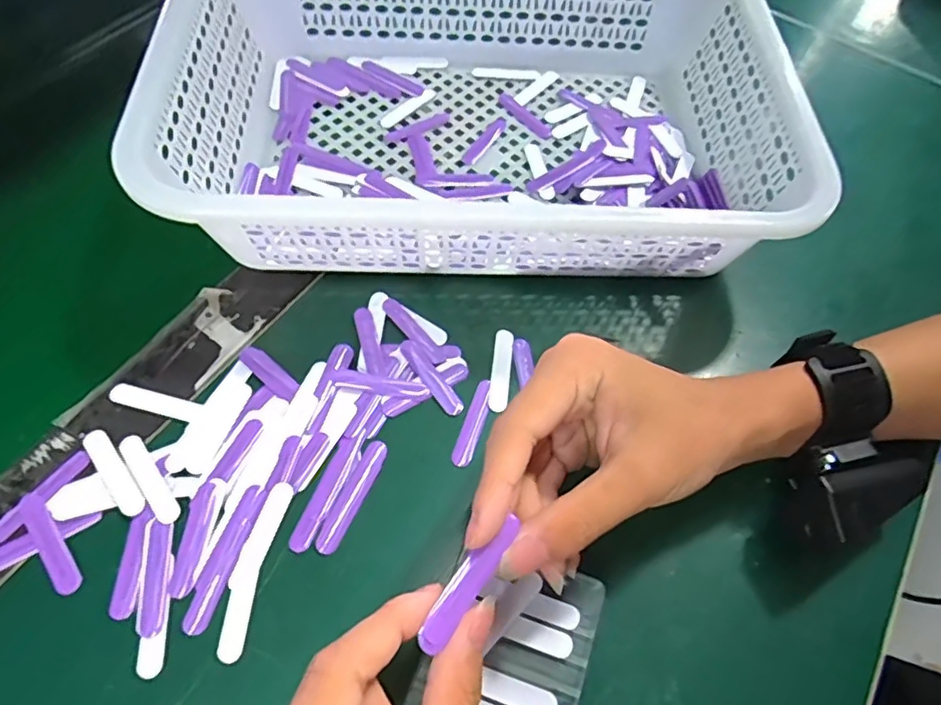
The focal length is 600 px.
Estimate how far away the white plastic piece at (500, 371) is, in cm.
33.1
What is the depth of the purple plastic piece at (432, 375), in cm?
32.5
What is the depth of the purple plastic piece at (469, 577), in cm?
20.8
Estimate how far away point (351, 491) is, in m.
0.29
